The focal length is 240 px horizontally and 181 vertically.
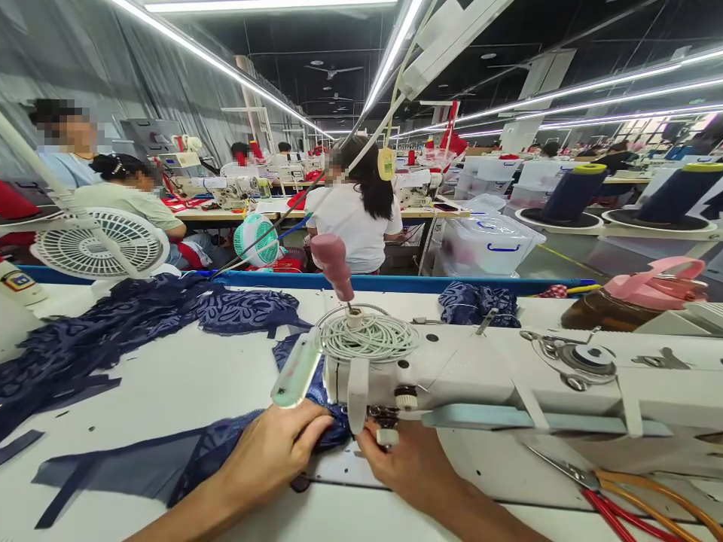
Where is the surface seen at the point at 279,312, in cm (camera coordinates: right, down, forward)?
(-17.8, 11.7, 49.6)

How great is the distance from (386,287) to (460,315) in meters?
0.26

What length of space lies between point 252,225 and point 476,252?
124.3cm

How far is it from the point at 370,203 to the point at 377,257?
1.108ft

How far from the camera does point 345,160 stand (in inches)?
34.14

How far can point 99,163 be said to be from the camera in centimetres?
91.3

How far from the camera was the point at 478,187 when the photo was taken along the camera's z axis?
411.8 centimetres

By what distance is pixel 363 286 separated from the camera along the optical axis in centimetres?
69.4

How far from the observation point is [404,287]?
71.7 centimetres

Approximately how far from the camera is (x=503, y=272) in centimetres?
157.8

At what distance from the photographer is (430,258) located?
7.143ft

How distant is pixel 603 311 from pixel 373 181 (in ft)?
2.65

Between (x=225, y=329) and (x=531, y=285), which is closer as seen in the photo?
(x=225, y=329)

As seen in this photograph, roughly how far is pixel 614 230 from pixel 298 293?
633mm

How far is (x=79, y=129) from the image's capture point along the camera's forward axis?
107.4cm

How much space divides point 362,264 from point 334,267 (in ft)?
3.19

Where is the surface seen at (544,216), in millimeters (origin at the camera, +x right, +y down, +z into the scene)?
(325, -131, 459)

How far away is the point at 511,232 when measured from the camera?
1354 mm

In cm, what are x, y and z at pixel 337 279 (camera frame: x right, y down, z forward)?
(-1.6, 0.7, 15.0)
